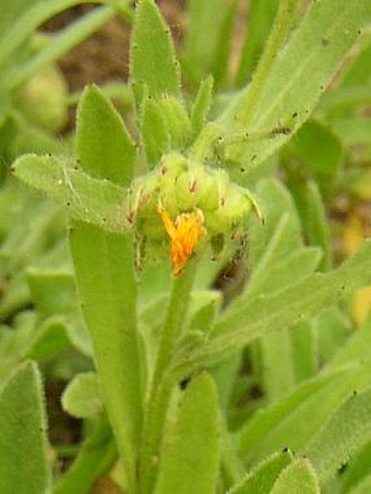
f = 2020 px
The z-distance from the camera to the plant stem at (162,383) is 25 cm.
Along the optical axis, the lance-shaped leaf at (111,328) lies beyond the orange floret at (182,236) by 4 cm.
The camera's distance to pixel (155,226) comes out to 22 cm.
Pixel (49,240) is at a depth of 33 cm.
Pixel (183,124) appears at a camera distance of 23 cm.
The scene depth at pixel (172,357) is 25 cm.
Measured point to point, the orange floret at (182,236) and the plant stem at (162,383) are 4 cm apart.
